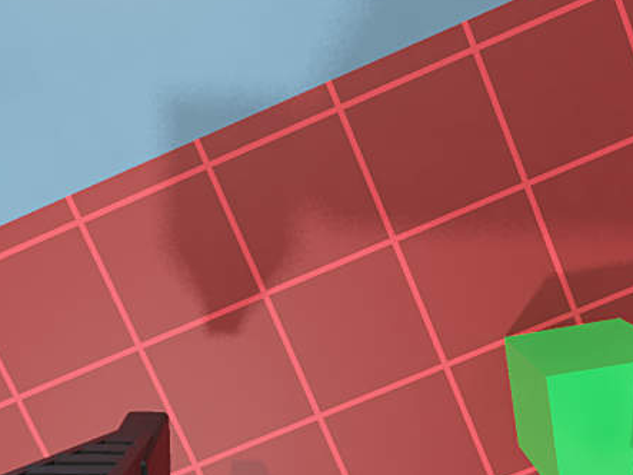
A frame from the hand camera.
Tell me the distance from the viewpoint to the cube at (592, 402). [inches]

roughly 5.3 in

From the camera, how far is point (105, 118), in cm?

roughly 15.1 cm

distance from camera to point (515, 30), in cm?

roughly 15.1 cm

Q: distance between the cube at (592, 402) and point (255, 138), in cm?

roughly 9.1 cm

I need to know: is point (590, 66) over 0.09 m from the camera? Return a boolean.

true

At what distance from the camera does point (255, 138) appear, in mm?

roughly 153 mm

